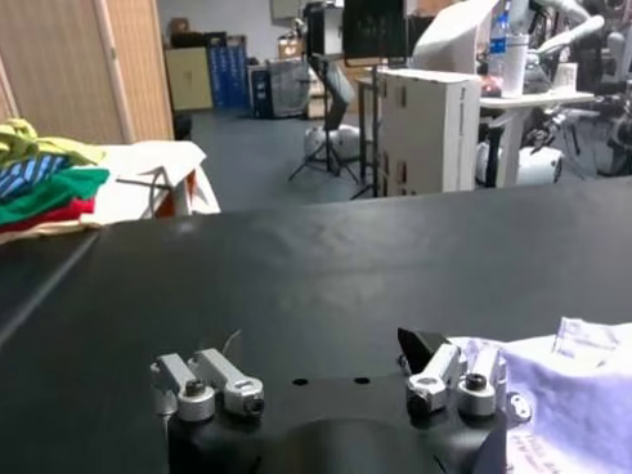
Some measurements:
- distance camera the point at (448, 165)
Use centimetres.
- 135.5 centimetres
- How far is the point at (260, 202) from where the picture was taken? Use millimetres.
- 2988 millimetres
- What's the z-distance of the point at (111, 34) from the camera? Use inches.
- 71.3 inches
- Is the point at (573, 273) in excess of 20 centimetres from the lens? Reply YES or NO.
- YES
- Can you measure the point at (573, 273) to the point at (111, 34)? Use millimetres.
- 2024 millimetres
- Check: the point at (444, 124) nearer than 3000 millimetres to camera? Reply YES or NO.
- YES
